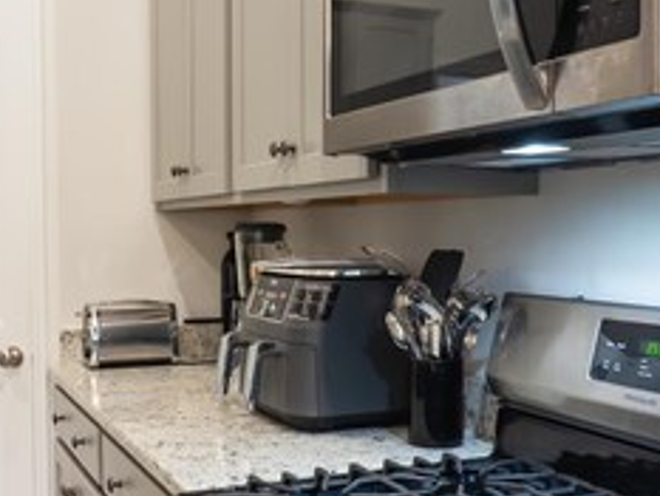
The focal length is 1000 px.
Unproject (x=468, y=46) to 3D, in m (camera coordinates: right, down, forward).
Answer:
(0.17, -0.25, 1.26)

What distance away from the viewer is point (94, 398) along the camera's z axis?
2329 mm

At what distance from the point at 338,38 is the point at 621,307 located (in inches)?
24.5

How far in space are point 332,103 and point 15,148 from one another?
1704 millimetres

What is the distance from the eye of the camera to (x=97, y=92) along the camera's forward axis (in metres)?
3.09

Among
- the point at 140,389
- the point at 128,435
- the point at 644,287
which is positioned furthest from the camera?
the point at 140,389

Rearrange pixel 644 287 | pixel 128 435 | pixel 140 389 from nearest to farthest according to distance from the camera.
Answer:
pixel 644 287 → pixel 128 435 → pixel 140 389

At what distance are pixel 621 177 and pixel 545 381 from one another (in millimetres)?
338

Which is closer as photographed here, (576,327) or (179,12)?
(576,327)

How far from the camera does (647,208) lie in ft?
4.90

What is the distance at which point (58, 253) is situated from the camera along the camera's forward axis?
302 cm

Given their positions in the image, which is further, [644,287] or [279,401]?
[279,401]

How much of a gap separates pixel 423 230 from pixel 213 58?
0.71m

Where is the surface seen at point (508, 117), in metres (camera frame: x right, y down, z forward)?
(0.21, -0.15, 1.17)

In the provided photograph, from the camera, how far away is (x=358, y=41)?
157 cm

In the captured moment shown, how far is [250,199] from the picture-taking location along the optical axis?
2355 millimetres

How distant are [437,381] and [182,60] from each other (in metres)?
1.39

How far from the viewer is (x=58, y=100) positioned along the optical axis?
3037 mm

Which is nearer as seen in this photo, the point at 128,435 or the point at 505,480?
the point at 505,480

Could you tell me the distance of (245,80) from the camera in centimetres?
226

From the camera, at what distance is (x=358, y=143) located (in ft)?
5.09

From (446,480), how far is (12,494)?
196cm

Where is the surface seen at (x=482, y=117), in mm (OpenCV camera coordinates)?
(185, -157, 1214)
